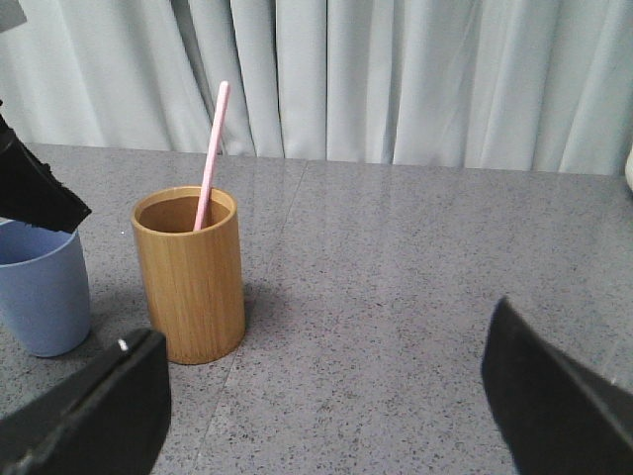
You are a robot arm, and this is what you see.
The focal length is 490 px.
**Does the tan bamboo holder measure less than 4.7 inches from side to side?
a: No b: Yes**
b

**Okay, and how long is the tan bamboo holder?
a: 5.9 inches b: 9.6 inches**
a

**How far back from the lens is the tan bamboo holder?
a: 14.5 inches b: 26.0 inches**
a

